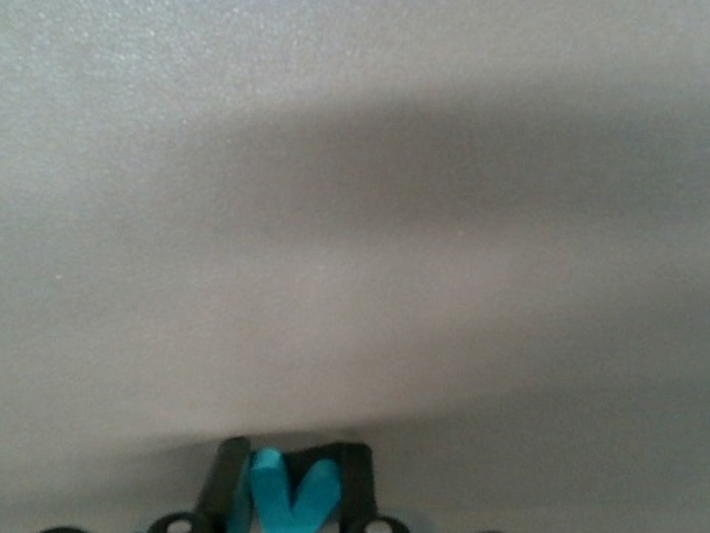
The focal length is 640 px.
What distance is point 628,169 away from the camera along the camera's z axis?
0.139 meters

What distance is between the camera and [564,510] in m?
0.162

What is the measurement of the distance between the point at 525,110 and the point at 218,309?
0.082m

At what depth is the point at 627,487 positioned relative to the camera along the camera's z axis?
160 millimetres

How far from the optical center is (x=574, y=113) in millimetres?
136

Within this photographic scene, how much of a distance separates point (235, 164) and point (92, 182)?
0.108 ft

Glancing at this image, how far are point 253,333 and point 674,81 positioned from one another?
0.355 feet

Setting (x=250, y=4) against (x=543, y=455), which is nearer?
(x=250, y=4)

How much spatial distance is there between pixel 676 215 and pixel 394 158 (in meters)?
0.064

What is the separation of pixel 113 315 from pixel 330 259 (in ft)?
0.175

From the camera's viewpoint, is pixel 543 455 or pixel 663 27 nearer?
pixel 663 27

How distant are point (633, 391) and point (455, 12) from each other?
9.7 cm

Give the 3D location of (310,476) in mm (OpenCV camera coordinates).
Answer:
(-10, 49, 149)

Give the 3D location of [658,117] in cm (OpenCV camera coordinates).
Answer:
(6.5, -3.2, 13.6)

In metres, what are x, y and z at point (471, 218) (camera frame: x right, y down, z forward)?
(0.026, -0.011, 0.142)

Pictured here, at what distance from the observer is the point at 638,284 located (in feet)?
0.480

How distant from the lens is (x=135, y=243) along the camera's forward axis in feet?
0.474

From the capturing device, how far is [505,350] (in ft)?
0.494

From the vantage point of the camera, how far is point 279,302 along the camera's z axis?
14.8 cm

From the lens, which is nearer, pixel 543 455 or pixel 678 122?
pixel 678 122

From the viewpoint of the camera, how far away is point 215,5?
13.1 cm
